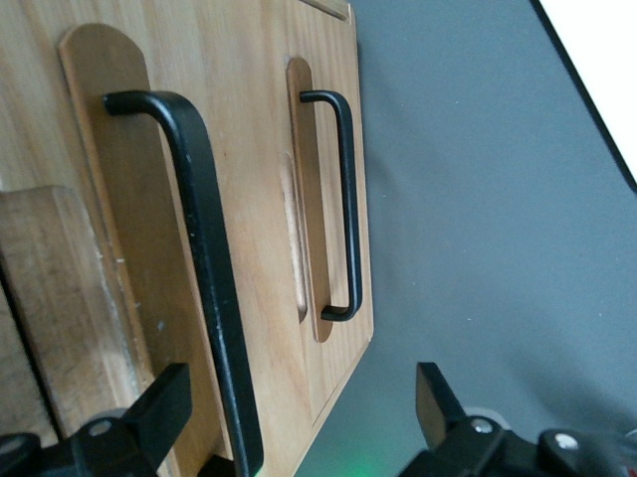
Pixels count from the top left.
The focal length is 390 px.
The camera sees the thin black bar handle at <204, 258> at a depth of 0.128m.
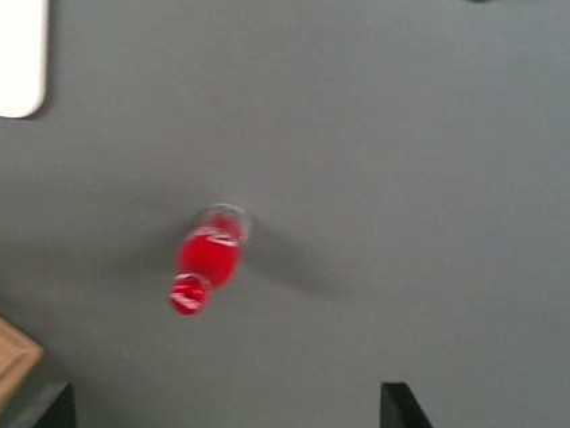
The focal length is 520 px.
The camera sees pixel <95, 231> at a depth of 0.586m.
